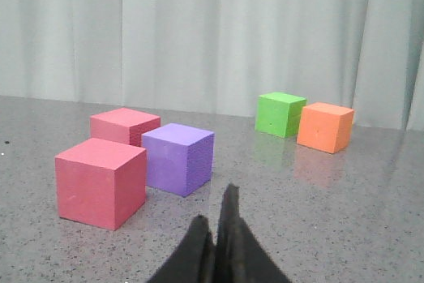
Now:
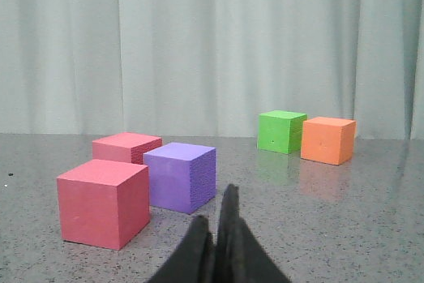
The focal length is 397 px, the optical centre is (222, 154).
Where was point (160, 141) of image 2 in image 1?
[158, 121]
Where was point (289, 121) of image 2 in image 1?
[288, 105]
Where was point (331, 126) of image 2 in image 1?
[329, 115]
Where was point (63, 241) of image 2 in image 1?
[59, 217]
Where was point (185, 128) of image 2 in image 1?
[183, 103]
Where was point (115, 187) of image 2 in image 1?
[113, 171]
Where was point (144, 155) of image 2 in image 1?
[143, 136]
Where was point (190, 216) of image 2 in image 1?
[185, 200]
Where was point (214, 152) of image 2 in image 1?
[212, 136]
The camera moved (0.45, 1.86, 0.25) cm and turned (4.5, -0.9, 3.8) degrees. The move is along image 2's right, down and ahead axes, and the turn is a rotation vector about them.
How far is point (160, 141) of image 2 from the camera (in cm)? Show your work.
Same point in image 1: (158, 121)
Lens distortion: small
Without the rotation = (158, 121) rotated by (-4.5, 0.9, -3.8) degrees = (164, 156)
Shift in y = 156 - 141 = 15 px
Pixels from centre = 156 - 154 = 2 px
Depth = (focal length * move down - pixels from centre * move ahead) / shift = (397 * 1.86 - 2 * 0.25) / 15 = (738.42 - 0.5) / 15 = 737.92 / 15 = 49.2 cm
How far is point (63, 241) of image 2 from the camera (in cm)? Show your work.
Same point in image 1: (59, 217)
Lens distortion: small
Without the rotation = (59, 217) rotated by (-4.5, 0.9, -3.8) degrees = (69, 260)
Shift in y = 260 - 241 = 19 px
Pixels from centre = 260 - 154 = 106 px
Depth = (focal length * move down - pixels from centre * move ahead) / shift = (397 * 1.86 - 106 * 0.25) / 19 = (738.42 - 26.5) / 19 = 711.92 / 19 = 37.5 cm
